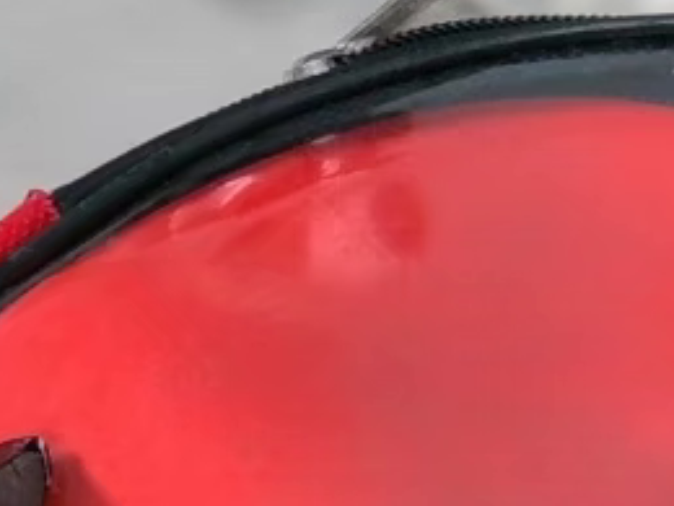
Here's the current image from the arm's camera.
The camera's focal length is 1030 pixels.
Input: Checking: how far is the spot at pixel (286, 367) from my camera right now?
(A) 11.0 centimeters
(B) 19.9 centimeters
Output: A
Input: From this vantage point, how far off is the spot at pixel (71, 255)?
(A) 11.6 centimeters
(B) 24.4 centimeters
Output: A
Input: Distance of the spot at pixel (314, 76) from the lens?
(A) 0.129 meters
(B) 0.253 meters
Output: A
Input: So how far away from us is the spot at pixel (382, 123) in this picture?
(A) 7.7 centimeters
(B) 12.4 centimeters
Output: B
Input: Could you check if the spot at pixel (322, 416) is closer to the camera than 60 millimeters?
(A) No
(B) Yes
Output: A
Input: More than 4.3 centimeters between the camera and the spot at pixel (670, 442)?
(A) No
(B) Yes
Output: B
